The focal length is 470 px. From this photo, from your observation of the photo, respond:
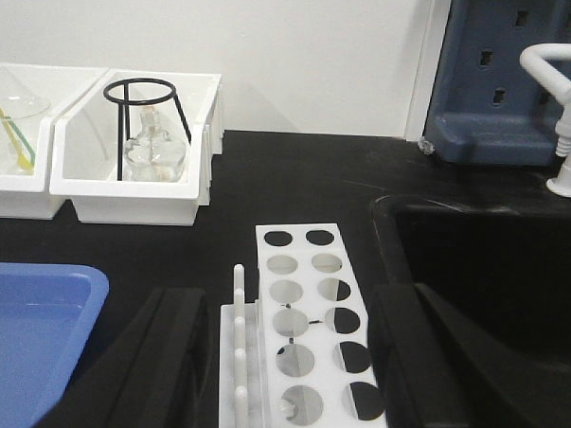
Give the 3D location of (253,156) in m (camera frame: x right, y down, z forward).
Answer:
(-0.047, -0.085, 0.693)

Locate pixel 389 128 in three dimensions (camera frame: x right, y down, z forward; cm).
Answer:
(17.0, -13.9, 76.1)

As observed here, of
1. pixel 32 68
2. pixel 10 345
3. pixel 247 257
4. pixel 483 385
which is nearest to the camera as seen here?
pixel 483 385

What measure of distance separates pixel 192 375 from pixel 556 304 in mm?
709

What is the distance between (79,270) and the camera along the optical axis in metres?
0.432

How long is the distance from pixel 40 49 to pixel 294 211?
466 mm

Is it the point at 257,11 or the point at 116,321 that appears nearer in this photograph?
the point at 116,321

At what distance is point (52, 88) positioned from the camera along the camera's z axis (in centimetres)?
66.4

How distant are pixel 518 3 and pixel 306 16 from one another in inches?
11.18

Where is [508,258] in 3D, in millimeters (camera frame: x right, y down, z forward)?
(296, 60, 632)

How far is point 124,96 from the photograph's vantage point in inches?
22.78

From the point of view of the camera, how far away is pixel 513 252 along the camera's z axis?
626 millimetres

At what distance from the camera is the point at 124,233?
1.740ft

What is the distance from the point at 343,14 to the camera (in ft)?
2.180

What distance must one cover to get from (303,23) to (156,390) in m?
0.668

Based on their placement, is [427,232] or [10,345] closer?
[10,345]

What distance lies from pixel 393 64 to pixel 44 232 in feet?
1.717

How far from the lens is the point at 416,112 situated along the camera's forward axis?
28.89 inches

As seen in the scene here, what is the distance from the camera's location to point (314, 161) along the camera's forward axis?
690 millimetres

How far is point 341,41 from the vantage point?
68.5 cm

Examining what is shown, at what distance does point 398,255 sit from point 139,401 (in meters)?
0.464

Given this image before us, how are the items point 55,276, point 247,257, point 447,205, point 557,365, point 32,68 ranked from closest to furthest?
point 55,276
point 247,257
point 447,205
point 32,68
point 557,365

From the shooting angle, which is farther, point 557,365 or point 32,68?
point 557,365
